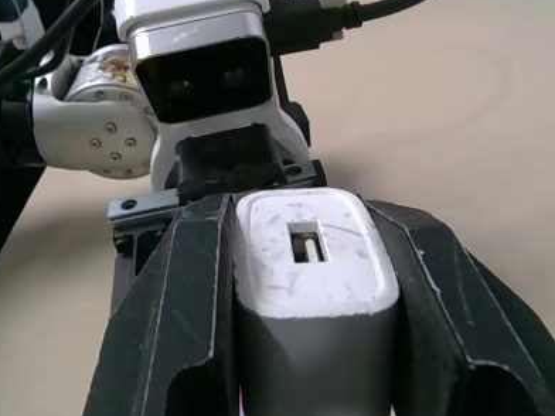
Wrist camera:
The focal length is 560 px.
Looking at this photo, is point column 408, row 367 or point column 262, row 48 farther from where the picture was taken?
point column 262, row 48
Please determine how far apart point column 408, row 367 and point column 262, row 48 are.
around 116 millimeters
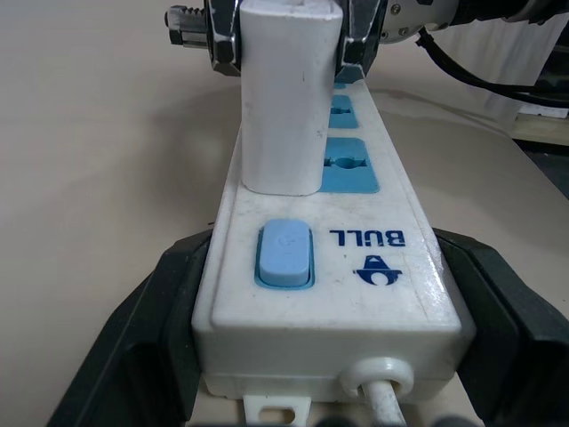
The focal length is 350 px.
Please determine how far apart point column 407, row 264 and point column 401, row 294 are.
around 8 millimeters
